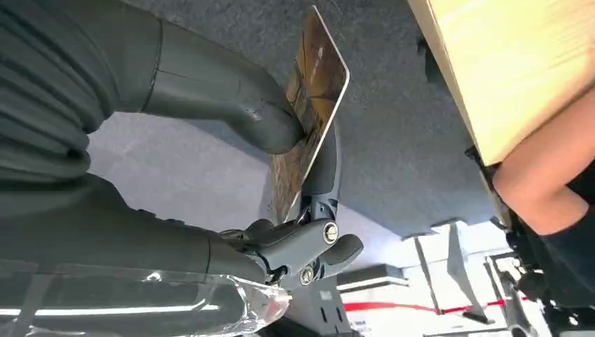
- Depth-wise, how much farther is the spot at (148,182) than the spot at (132,150)?
- ~0.31 meters
- Depth-wise, how much farther is the spot at (170,184) than the spot at (571,84)?
- ~1.63 meters
- Depth-wise, how much farther is the spot at (384,276) than the spot at (191,184)?
- ~2.71 meters
- From this vantage point, how far off is the spot at (377,199)?
- ~2.58 meters
